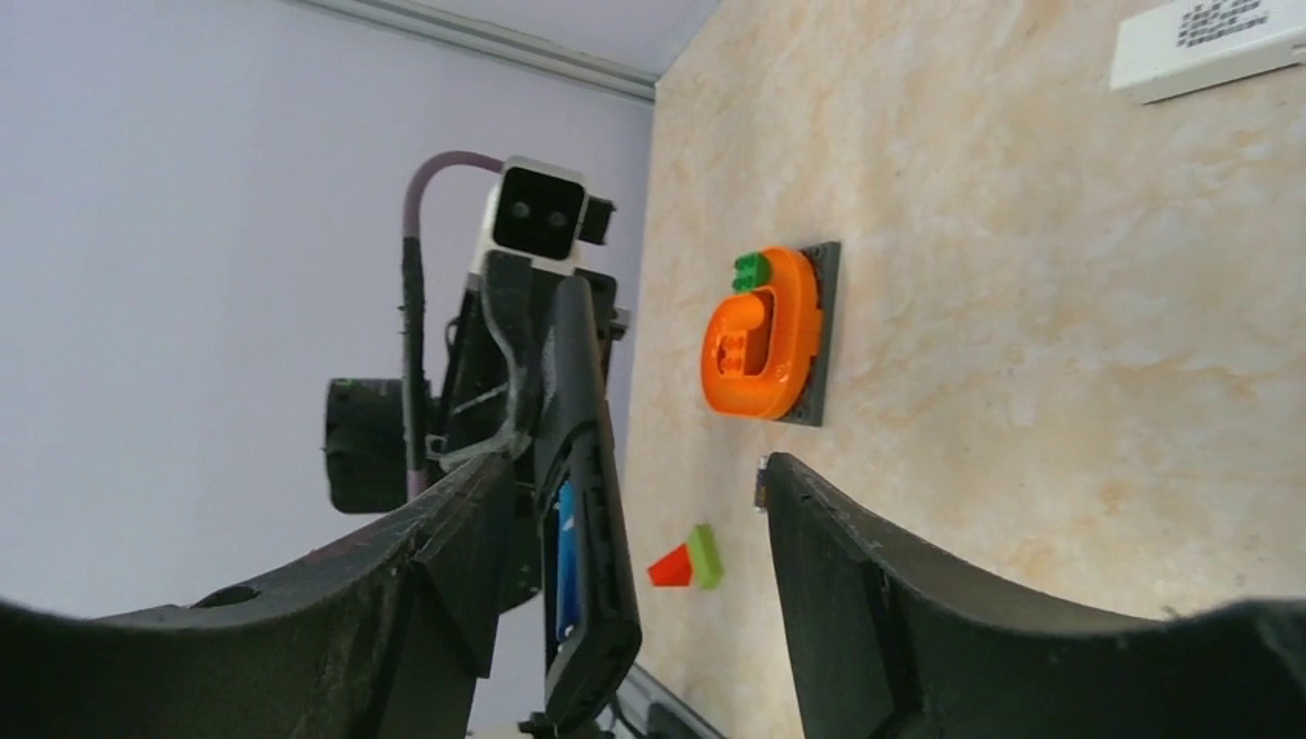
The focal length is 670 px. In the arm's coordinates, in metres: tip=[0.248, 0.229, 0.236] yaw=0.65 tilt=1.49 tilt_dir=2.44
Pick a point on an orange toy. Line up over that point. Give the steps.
Orange toy: at (758, 337)
Spot straight below the gripper: (1251, 545)
Gap right in the image ≈ -0.245 m
Gap up in the image ≈ 0.204 m
Image right, in the arm's axes = (cos(yaw), sin(yaw)) = (cos(0.65), sin(0.65)) = (0.796, 0.605)
Image up, in the arm's axes = (-sin(yaw), cos(yaw)) = (-0.605, 0.796)
Move = gap right * image right + gap up * image up = -0.245 * (0.796, 0.605) + 0.204 * (-0.605, 0.796) = (-0.318, 0.014) m
Goal = tip + move = (0.248, 0.229) + (-0.318, 0.014) = (-0.070, 0.243) m
Length of the move = sqrt((-0.318)^2 + 0.014^2) = 0.318 m
Lined up already (within 0.02 m)? 0.318 >= 0.02, so no
